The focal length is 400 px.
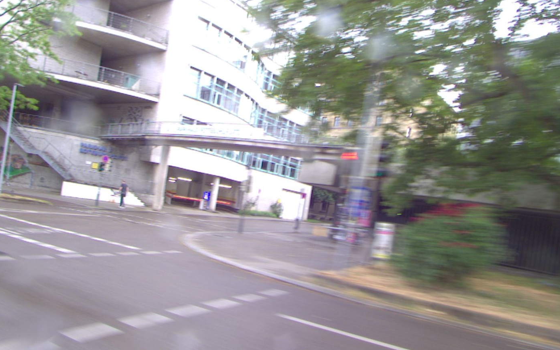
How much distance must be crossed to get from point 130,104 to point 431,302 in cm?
3390

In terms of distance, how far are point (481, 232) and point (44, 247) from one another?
30.1ft

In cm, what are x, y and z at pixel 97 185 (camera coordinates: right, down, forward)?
(-1402, 81, 3026)

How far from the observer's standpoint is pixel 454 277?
813 cm

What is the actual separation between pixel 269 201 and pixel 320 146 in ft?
92.4

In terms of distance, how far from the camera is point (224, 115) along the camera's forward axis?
3798 centimetres

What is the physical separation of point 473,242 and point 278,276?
13.3ft

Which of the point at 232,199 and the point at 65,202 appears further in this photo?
the point at 232,199

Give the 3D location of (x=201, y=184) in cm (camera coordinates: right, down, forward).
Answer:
(-991, 123, 4975)

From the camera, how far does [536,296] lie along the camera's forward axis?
9.42 m

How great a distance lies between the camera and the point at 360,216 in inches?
329

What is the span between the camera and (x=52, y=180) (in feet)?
104

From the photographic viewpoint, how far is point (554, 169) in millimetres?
14950

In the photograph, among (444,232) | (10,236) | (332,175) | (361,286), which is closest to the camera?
(361,286)

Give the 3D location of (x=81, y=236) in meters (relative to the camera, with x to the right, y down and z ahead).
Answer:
(-5.65, 1.70, 11.11)

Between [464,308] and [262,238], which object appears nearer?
[464,308]

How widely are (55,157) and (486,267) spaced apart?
32825 mm

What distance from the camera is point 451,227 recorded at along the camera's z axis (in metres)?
8.19

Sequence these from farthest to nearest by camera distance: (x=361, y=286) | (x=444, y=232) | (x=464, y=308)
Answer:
(x=444, y=232), (x=361, y=286), (x=464, y=308)

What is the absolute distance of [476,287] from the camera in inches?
380

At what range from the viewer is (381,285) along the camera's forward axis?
794 cm

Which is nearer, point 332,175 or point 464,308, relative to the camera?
point 464,308

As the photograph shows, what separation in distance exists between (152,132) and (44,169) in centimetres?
894
